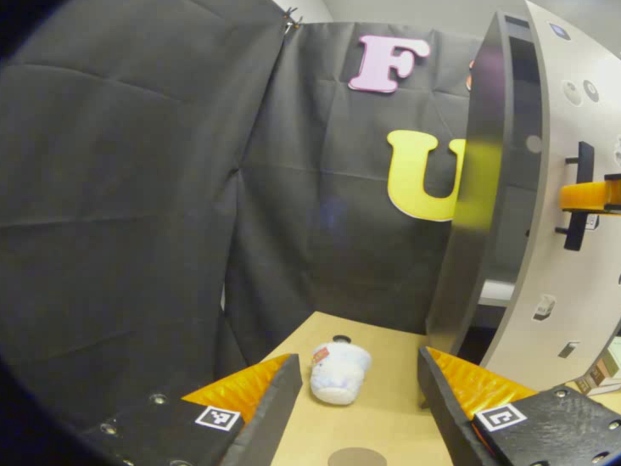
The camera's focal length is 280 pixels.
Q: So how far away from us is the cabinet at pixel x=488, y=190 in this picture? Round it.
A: Looks like 38 centimetres.
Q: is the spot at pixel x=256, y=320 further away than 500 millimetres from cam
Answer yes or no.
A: yes
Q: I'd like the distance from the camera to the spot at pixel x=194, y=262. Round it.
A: Around 86 centimetres.
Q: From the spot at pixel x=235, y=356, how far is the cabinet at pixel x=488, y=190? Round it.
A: Just about 118 centimetres.
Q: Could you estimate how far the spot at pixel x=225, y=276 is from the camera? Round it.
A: Looks like 105 centimetres.
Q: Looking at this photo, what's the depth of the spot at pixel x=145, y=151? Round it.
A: Around 65 centimetres.
